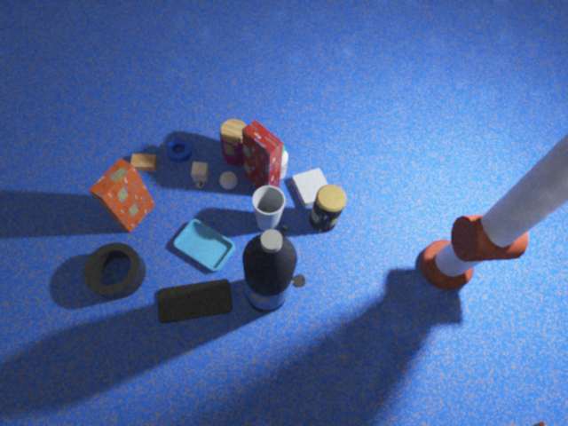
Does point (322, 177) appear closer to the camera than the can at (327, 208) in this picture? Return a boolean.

False

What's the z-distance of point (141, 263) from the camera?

74.9 cm.

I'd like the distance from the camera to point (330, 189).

75.7 cm.

